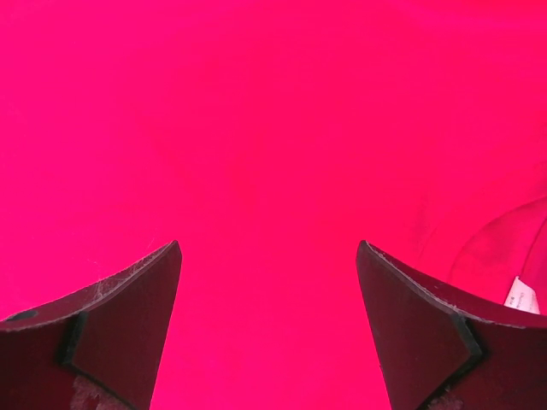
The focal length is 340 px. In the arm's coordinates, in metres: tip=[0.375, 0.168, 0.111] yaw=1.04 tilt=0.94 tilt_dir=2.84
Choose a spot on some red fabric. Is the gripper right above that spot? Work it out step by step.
Red fabric: at (267, 134)
Going straight down, the gripper lands at: (307, 240)
Error right in the image ≈ -0.029 m
Error up in the image ≈ 0.077 m
Image right, in the arm's axes = (cos(yaw), sin(yaw)) = (cos(1.04), sin(1.04)) = (0.506, 0.862)
Image up, in the arm's axes = (-sin(yaw), cos(yaw)) = (-0.862, 0.506)
Move = error right · image right + error up · image up = -0.029 · (0.506, 0.862) + 0.077 · (-0.862, 0.506) = (-0.081, 0.014) m
Goal = tip + move = (0.375, 0.168) + (-0.081, 0.014) = (0.294, 0.182) m
Distance to move = √((-0.081)² + 0.014²) = 0.082 m
Lined up (within 0.02 m)? 0.082 ≥ 0.02, so no
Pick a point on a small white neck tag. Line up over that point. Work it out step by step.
Small white neck tag: at (521, 298)
Going straight down, the gripper lands at: (307, 240)
Error right in the image ≈ 0.131 m
Error up in the image ≈ -0.035 m
Image right, in the arm's axes = (cos(yaw), sin(yaw)) = (cos(1.04), sin(1.04)) = (0.506, 0.862)
Image up, in the arm's axes = (-sin(yaw), cos(yaw)) = (-0.862, 0.506)
Move = error right · image right + error up · image up = 0.131 · (0.506, 0.862) + (-0.035) · (-0.862, 0.506) = (0.096, 0.095) m
Goal = tip + move = (0.375, 0.168) + (0.096, 0.095) = (0.471, 0.263) m
Distance to move = √(0.096² + 0.095²) = 0.135 m
Lined up before the move (within 0.02 m)? 0.135 ≥ 0.02, so no
